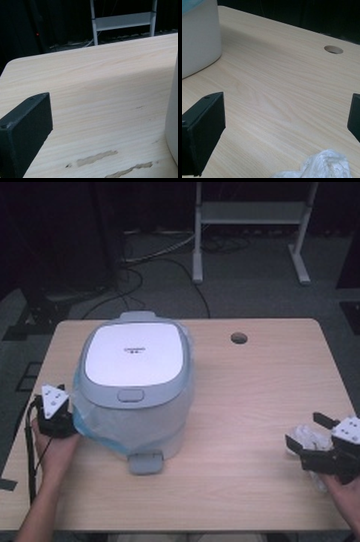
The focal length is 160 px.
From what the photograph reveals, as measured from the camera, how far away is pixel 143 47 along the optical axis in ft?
1.259

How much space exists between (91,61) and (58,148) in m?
0.213

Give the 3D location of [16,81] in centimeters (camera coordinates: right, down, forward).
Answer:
(-13.6, -1.3, 32.1)

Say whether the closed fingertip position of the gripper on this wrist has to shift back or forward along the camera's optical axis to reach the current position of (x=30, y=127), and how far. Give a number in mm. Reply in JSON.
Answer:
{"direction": "back", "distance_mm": 34}

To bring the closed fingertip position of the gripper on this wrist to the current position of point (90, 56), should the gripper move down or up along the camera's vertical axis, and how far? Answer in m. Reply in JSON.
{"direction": "up", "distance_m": 0.084}

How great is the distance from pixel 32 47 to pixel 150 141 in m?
1.316

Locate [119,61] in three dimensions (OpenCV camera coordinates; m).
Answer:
(0.066, -0.058, 0.338)

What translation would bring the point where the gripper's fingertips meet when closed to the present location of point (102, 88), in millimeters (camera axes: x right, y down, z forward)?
(0, -7, 159)

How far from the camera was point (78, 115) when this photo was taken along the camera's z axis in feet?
0.741

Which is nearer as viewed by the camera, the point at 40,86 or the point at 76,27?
the point at 40,86

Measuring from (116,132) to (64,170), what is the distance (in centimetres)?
7.1

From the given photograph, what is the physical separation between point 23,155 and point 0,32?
132.4 centimetres

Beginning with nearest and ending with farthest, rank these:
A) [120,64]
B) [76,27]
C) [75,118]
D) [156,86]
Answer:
[75,118] < [156,86] < [120,64] < [76,27]

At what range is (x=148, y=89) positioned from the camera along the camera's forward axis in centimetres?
25.0

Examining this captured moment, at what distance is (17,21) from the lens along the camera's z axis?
1193mm

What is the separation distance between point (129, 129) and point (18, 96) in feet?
0.626

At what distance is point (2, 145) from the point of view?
65 mm

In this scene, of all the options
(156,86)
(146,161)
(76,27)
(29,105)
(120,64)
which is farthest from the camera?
(76,27)

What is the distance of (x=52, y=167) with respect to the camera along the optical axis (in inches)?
6.75

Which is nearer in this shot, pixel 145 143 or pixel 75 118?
pixel 145 143

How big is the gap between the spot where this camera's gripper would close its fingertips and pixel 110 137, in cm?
9.3

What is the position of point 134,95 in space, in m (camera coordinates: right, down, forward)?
(0.071, 0.010, 0.244)

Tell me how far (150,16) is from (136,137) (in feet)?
6.113

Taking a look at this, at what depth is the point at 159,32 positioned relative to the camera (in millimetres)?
2052

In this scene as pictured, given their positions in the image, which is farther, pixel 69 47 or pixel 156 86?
pixel 69 47

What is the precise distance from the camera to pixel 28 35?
126.7 cm

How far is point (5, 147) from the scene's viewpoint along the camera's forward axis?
2.56 inches
